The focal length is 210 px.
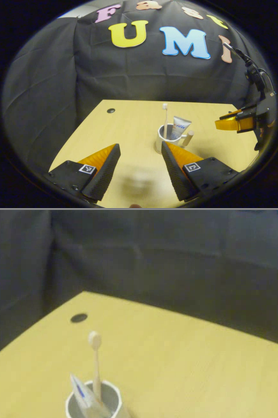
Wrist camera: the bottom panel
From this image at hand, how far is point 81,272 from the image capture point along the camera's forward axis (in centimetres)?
95.3

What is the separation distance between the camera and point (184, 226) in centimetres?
58.7

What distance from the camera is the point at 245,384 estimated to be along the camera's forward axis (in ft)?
1.16

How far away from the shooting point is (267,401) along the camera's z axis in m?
0.31

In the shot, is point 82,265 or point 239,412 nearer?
point 239,412

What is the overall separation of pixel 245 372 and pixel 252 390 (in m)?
0.05

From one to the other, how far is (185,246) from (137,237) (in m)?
0.19

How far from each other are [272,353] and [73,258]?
34.82 inches

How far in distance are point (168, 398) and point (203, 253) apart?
0.47 metres

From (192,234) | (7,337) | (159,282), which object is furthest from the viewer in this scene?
(7,337)

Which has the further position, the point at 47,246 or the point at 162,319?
the point at 47,246

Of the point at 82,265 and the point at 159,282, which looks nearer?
the point at 159,282

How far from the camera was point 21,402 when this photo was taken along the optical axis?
32.6 cm

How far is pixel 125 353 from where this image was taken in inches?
18.26

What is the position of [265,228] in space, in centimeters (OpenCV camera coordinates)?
(29.1, -27.8, 42.9)

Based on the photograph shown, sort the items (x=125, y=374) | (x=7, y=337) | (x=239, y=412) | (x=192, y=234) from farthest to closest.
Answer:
(x=7, y=337) > (x=192, y=234) > (x=125, y=374) > (x=239, y=412)

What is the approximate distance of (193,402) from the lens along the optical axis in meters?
0.33

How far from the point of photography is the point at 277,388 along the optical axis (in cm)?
32.8

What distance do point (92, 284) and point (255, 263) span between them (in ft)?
2.31

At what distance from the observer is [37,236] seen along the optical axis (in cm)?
82.8

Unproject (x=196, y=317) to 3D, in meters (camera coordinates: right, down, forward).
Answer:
(0.195, 0.008, 0.707)

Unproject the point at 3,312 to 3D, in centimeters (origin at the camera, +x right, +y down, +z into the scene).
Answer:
(-66.0, -6.9, 88.7)

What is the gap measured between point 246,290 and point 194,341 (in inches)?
9.45
